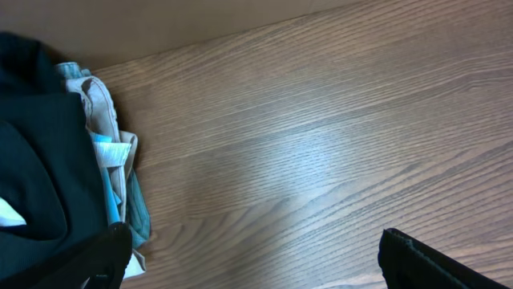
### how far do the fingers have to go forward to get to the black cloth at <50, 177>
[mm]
106 millimeters

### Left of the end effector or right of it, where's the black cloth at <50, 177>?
left

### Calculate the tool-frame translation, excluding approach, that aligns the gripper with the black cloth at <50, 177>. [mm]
left: 168 millimeters and down: 44 millimeters

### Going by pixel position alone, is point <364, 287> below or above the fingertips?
below

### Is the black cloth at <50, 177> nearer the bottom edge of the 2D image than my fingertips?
no

